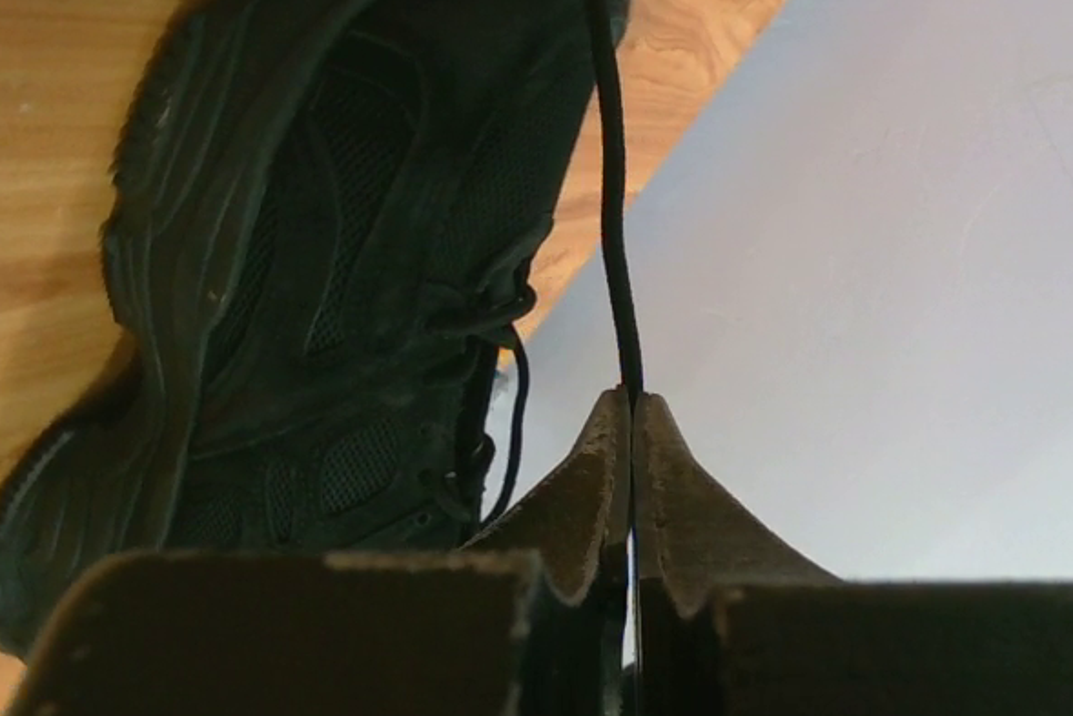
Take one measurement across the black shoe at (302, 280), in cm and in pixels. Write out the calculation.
True span: about 9.1 cm
Edge pixels: (114, 213), (498, 351)
Apparent span = sqrt((498 - 114)^2 + (351 - 213)^2) = 408 px
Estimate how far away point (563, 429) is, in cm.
83.5
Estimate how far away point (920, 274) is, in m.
0.699
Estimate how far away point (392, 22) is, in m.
0.150
